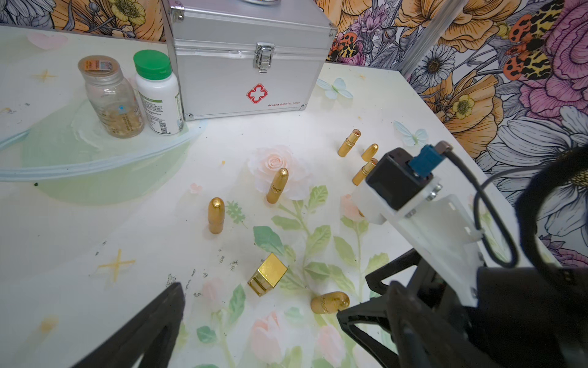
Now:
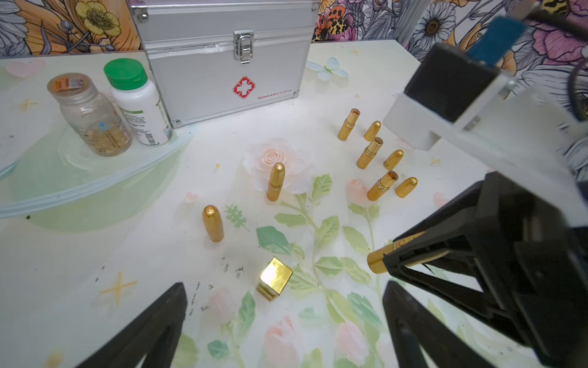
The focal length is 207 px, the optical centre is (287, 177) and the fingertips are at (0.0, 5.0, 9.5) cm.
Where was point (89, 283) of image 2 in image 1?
[89, 256]
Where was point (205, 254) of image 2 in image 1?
[203, 243]
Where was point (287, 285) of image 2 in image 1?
[278, 282]
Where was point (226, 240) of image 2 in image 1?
[224, 233]
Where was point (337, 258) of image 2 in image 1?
[326, 264]
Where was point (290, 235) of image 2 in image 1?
[284, 237]
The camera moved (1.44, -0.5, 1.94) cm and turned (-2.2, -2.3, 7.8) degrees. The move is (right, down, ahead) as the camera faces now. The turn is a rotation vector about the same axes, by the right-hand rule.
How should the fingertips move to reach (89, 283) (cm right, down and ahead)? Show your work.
In image 1: (89, 256)
Lens distortion: small
With the camera's turn undone = (89, 256) rotated by (2.2, 2.3, -7.8) degrees = (118, 269)
Disparity in x = 118 − 89 = 29 px
Pixels from centre = 118 − 287 = -169 px
Depth = (focal length × move right − pixels from centre × move ahead) / disparity = (207 × 1.44 − (-169) × 1.94) / 29 = (298.08 − (-327.86)) / 29 = 625.94 / 29 = 21.6 cm
Right of the camera ≈ -20.7 cm
Down from the camera ≈ 10.4 cm
From the fingertips = (right, down, depth) − fingertips = (-20.7, 10.4, 21.6) − (0.0, 5.0, 9.5) = (-20.7, 5.4, 12.1) cm
If I closed now, would that point be between the fingertips? no
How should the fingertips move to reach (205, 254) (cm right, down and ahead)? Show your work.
In image 1: (203, 243)
Lens distortion: small
With the camera's turn undone = (203, 243) rotated by (2.2, 2.3, -7.8) degrees = (222, 243)
Disparity in x = 222 − 205 = 17 px
Pixels from centre = 222 − 287 = -65 px
Depth = (focal length × move right − pixels from centre × move ahead) / disparity = (207 × 1.44 − (-65) × 1.94) / 17 = (298.08 − (-126.1)) / 17 = 424.18 / 17 = 25.0 cm
Right of the camera ≈ -9.9 cm
Down from the camera ≈ 8.6 cm
From the fingertips = (right, down, depth) − fingertips = (-9.9, 8.6, 25.0) − (0.0, 5.0, 9.5) = (-9.9, 3.6, 15.5) cm
If I closed now, would that point be between the fingertips? no
